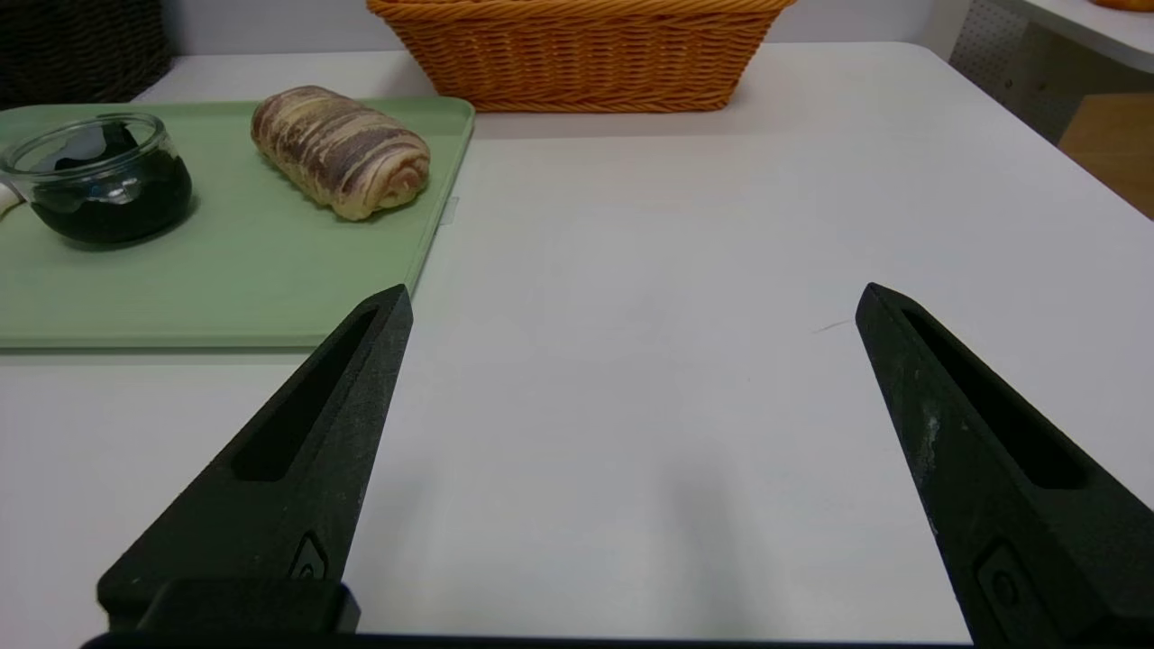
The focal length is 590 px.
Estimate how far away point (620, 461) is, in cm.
21.7
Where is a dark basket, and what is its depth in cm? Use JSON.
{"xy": [86, 52], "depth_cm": 45.2}
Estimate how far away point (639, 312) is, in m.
0.28
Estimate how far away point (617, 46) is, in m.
0.40
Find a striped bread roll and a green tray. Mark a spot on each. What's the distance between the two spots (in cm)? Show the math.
Striped bread roll: at (350, 156), depth ~ 32.5 cm
Green tray: at (250, 280), depth ~ 30.1 cm
Gap in the image plane ~ 8.3 cm
Depth gap = 32.5 - 30.1 = 2.4 cm
Distance = sqrt(gap in the image plane**2 + depth gap**2) = sqrt(8.3**2 + 2.4**2) = 8.6 cm
